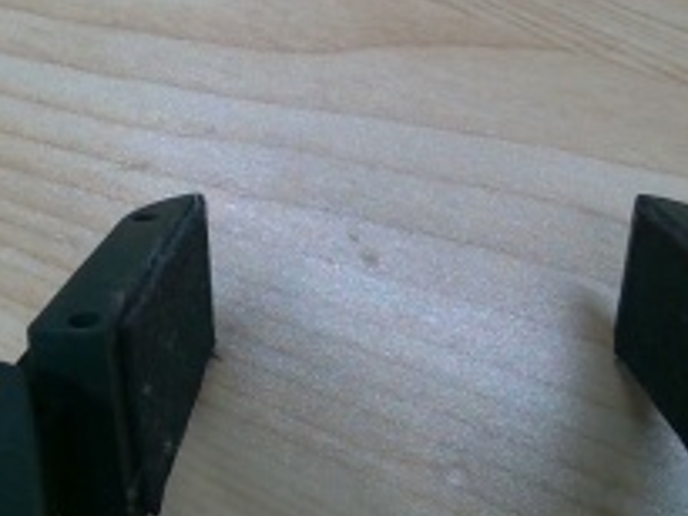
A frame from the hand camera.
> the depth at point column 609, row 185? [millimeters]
Looks like 122mm.
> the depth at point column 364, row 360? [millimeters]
Looks like 110mm.
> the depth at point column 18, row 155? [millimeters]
Looks like 126mm.
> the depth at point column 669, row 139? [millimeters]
Looks like 126mm.
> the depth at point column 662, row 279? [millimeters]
Looks like 85mm.
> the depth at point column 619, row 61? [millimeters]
Looks like 133mm.
